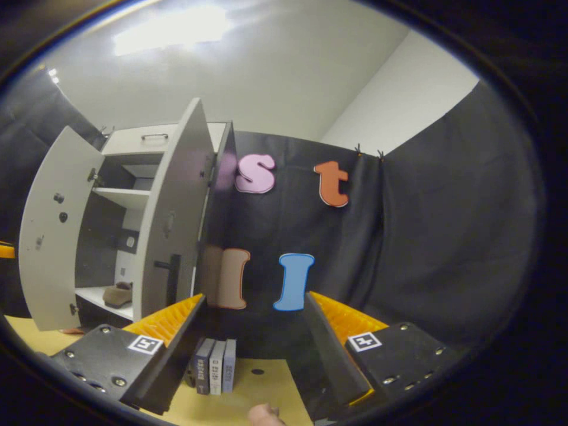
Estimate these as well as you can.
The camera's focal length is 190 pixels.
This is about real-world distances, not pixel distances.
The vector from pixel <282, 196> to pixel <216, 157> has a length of 40.1 centimeters.
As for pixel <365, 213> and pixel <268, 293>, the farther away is pixel <365, 213>.
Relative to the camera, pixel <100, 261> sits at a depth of 47.6 centimeters.
